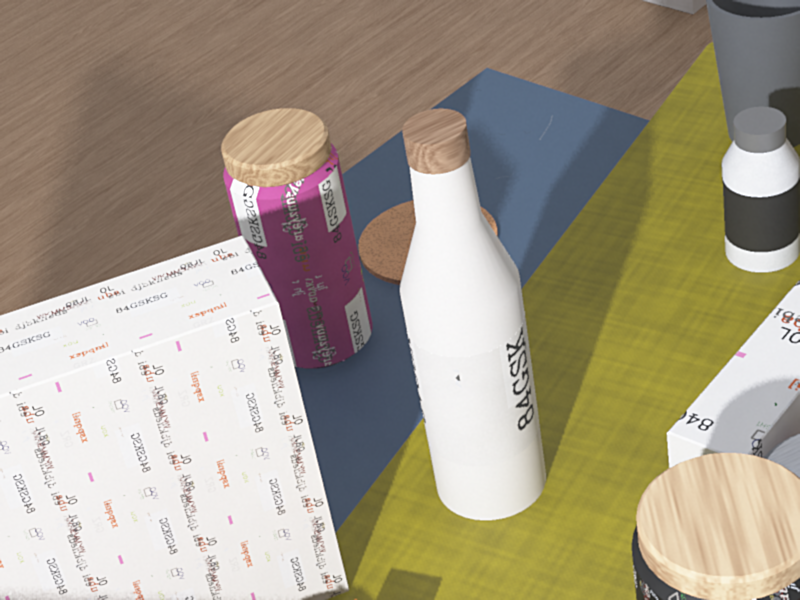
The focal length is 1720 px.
<question>What distance is the spot at (689,77) from the camera at, in inches? Number only.</question>
<answer>48.5</answer>
<question>Work out how far the jar seen at (299,231) is from the camera's viewpoint. I need it in inches. Number only.</question>
<answer>38.2</answer>
<question>Distance from the spot at (311,332) to the jar seen at (299,231), in inches? Number only.</question>
<answer>2.9</answer>
<question>Find the depth of the bottle seen at (467,333). I need it in inches. Number only.</question>
<answer>33.1</answer>
<question>Distance of the spot at (480,481) from the lens, in inches? Number only.</question>
<answer>35.5</answer>
<question>Is the spot at (327,536) less than 50 in away from where the picture was taken? Write 1 for yes and 0 for no.</question>
<answer>1</answer>
